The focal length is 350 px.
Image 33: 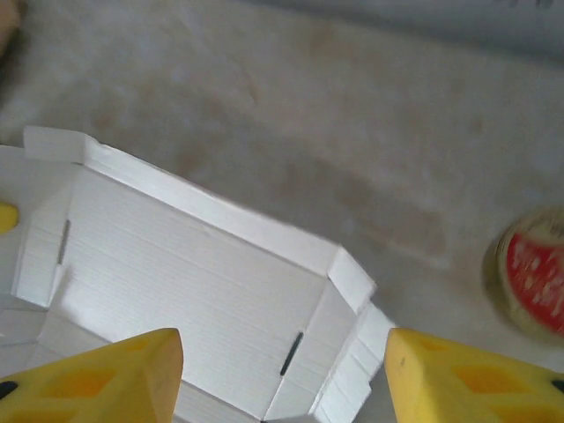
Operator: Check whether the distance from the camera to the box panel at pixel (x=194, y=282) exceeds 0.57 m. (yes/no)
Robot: no
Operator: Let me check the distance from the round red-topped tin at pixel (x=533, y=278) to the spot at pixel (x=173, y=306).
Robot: around 0.253 m
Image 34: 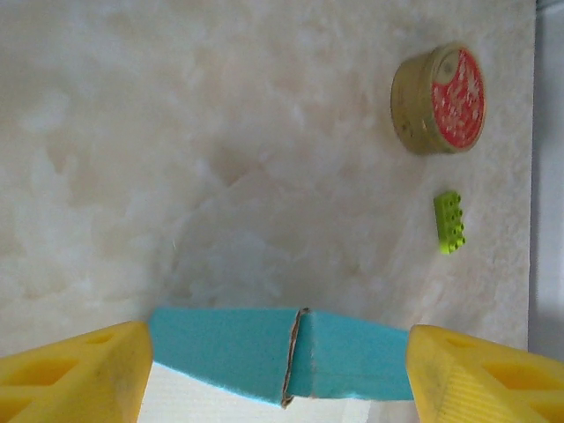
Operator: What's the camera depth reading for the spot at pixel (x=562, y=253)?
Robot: around 0.551 m
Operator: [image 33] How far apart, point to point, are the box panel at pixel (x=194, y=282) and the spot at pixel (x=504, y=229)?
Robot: around 0.248 m
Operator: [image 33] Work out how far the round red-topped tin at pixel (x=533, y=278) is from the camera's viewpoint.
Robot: around 0.229 m
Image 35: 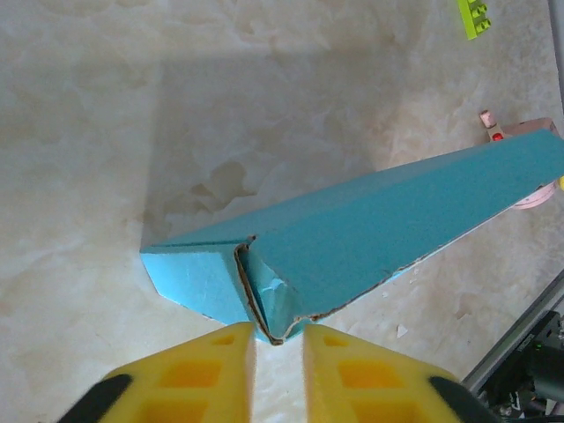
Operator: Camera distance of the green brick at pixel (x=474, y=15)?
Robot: around 0.375 m
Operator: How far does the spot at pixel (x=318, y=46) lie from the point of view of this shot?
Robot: around 0.269 m
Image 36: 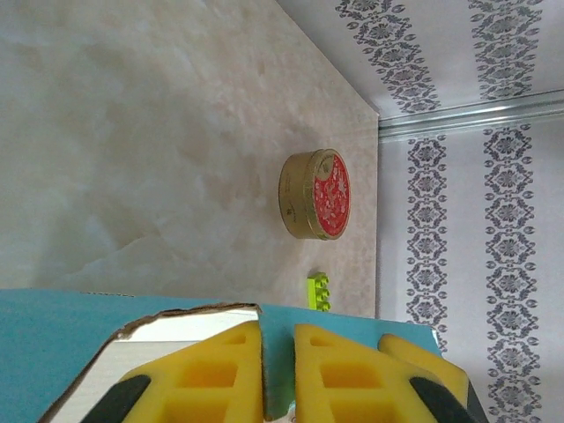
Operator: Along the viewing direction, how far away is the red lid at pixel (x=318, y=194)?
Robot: around 0.346 m
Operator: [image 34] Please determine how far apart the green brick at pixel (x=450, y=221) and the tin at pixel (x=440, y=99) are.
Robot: around 0.133 m
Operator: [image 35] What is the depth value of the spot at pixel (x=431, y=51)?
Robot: around 0.349 m
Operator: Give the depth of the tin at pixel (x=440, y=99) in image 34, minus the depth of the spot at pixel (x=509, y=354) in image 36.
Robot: -0.264 m
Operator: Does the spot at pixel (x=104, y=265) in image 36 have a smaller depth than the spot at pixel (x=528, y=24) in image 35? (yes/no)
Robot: yes
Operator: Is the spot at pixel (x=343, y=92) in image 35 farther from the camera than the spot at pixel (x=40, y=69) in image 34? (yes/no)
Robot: yes
